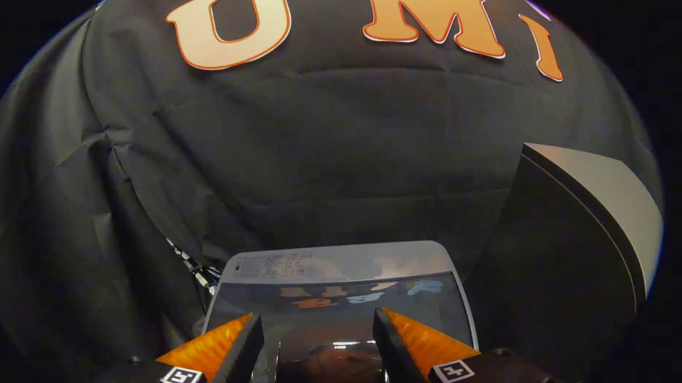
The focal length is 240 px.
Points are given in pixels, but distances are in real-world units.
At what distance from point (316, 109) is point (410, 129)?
0.219 metres

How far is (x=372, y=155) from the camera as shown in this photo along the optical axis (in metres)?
0.567

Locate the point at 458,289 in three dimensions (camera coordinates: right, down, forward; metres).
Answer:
(0.162, 0.143, 0.268)

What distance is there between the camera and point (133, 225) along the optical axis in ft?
1.576

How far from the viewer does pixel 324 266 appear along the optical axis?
0.310 m

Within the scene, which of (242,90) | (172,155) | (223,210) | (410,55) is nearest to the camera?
(410,55)

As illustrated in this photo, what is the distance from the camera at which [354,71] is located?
0.449 metres

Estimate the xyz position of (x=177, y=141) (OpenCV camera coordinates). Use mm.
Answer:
(-436, -175, 531)

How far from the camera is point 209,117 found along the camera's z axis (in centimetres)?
50.3

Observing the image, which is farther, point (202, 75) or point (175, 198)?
point (175, 198)

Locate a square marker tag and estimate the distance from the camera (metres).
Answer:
(182, 378), 0.045 metres

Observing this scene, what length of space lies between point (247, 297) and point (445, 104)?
0.590 meters

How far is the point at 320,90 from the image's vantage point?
476 millimetres

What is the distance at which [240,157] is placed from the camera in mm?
568

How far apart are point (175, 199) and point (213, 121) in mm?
295

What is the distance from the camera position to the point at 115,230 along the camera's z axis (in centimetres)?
41.6

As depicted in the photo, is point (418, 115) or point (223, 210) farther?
point (223, 210)

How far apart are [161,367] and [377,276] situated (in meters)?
0.275
